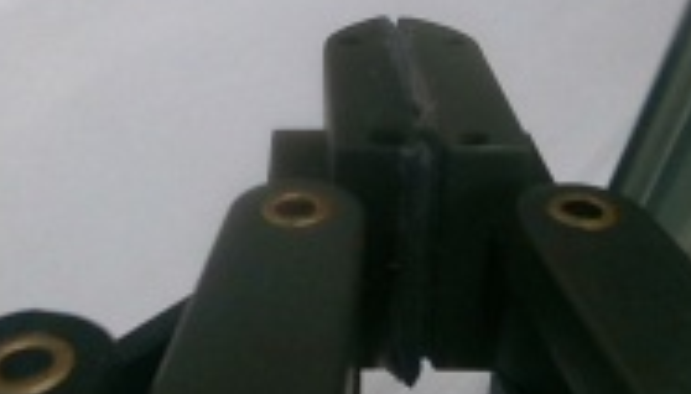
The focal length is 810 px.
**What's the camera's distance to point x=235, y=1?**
The camera is 0.22 meters from point x=235, y=1.

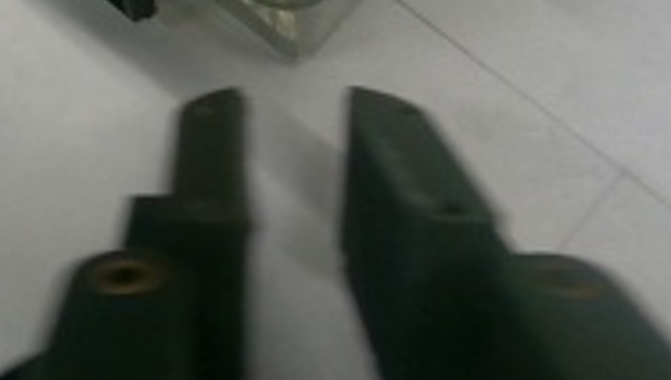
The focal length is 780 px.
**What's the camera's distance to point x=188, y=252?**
The camera is 0.07 meters from point x=188, y=252.

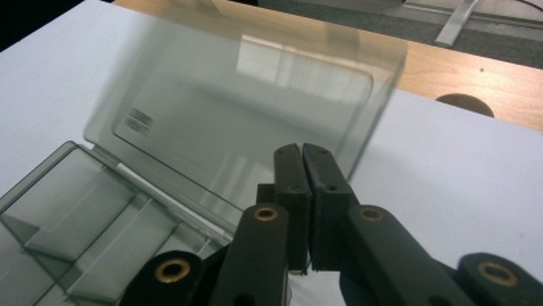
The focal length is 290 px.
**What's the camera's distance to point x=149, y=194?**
The camera is 0.18 meters from point x=149, y=194.

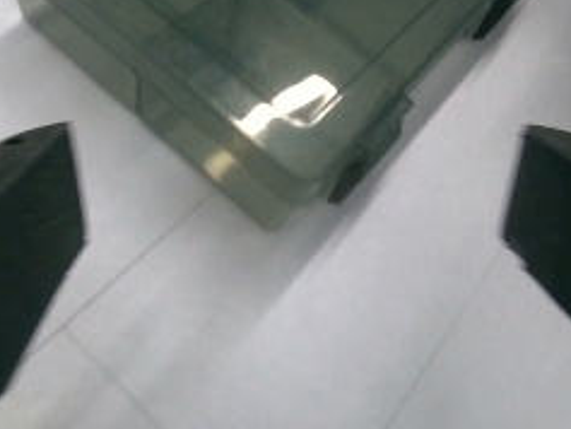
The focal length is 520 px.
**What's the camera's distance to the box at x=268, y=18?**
The camera is 0.17 meters from the box at x=268, y=18.

